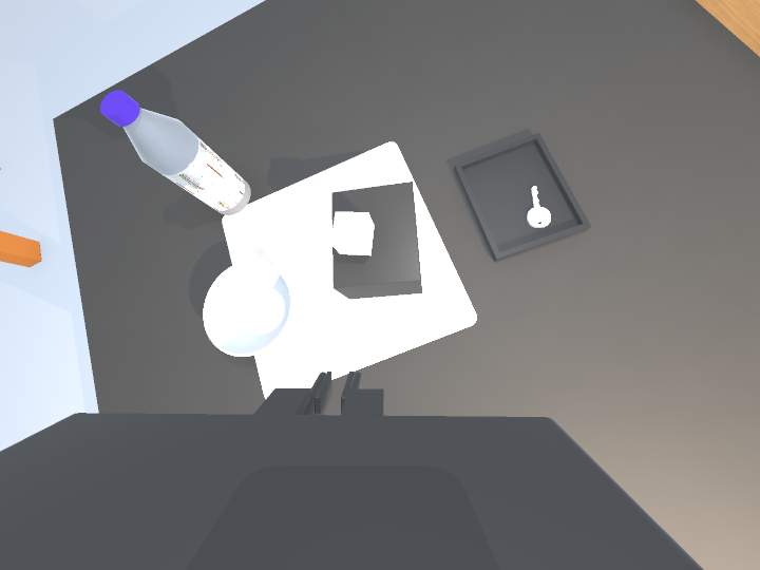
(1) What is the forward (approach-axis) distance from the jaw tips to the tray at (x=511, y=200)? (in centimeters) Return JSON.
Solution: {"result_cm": 25.0}
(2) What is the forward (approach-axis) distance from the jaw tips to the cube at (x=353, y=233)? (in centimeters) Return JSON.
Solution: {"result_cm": 15.4}
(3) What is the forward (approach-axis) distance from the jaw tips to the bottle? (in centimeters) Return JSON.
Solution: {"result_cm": 19.4}
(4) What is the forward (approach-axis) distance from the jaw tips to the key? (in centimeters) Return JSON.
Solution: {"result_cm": 23.7}
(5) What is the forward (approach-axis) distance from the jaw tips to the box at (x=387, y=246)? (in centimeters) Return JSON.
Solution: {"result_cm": 18.2}
